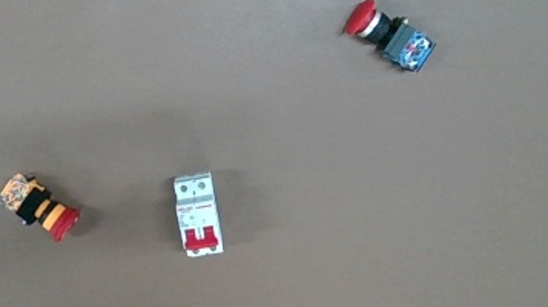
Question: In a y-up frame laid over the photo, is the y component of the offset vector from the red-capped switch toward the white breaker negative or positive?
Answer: negative

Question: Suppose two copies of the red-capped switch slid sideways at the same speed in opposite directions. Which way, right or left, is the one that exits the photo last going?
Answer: left

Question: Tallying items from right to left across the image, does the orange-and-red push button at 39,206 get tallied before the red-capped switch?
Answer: no

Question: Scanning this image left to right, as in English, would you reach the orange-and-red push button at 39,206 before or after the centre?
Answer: before

